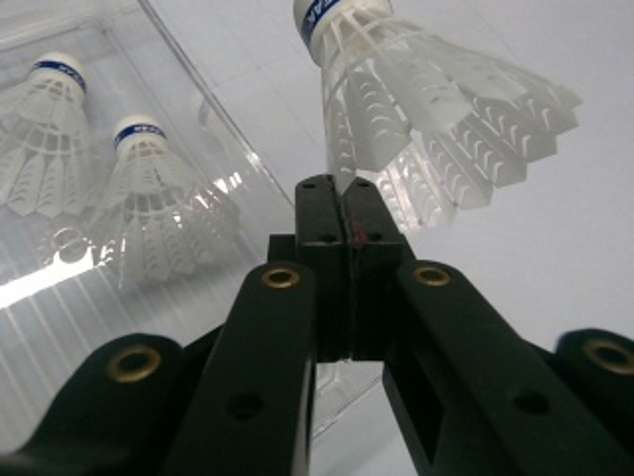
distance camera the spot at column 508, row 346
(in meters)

0.064 m.

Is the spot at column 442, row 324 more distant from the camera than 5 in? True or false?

False

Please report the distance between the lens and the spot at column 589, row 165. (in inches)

It's 11.8 in away.

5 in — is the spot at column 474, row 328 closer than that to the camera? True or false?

True

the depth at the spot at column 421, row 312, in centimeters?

Roughly 7.2 cm from the viewpoint.

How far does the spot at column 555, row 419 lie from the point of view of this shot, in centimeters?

Approximately 5.1 cm.

